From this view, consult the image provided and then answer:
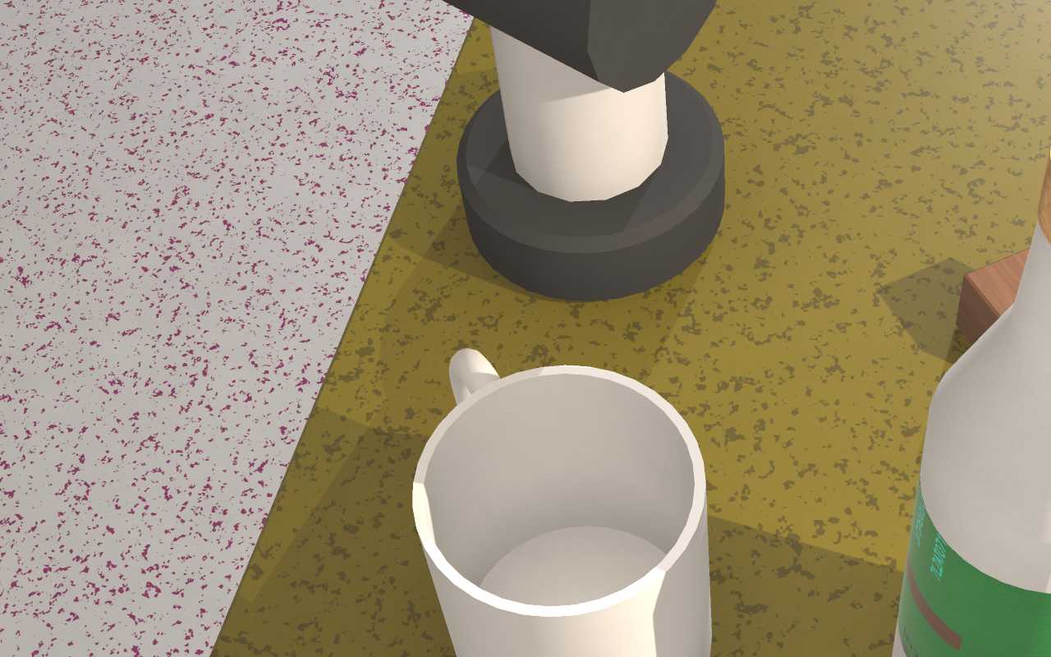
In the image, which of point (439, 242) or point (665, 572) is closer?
point (665, 572)

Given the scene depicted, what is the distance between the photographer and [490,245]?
23.45 inches

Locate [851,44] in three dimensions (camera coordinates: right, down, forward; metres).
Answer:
(0.132, -0.115, 0.665)

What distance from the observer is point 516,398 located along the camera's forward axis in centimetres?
47.6

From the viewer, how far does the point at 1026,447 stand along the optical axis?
35.7cm

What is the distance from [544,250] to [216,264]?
1.18 metres

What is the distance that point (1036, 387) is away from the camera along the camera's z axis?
34.9cm

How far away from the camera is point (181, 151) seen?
5.974 feet

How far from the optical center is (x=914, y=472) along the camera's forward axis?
54.0 centimetres

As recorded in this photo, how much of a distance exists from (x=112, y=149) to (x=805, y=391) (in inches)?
55.31

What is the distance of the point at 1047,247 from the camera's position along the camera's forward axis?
1.065ft

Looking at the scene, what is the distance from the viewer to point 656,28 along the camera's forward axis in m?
0.51

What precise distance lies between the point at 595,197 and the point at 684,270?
0.156 feet

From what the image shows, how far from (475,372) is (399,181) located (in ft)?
4.22

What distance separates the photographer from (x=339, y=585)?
0.54 metres

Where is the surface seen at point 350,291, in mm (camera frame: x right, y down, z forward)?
(-179, -38, 1671)

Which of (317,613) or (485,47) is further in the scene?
(485,47)

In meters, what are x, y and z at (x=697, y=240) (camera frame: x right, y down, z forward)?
(0.062, -0.032, 0.592)

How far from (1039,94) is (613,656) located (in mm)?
316

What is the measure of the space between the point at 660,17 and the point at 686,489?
14.9 cm

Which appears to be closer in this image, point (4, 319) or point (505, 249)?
point (505, 249)

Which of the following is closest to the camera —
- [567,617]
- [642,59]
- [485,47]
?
[567,617]

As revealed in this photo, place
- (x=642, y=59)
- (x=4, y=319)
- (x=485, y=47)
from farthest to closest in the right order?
1. (x=4, y=319)
2. (x=485, y=47)
3. (x=642, y=59)
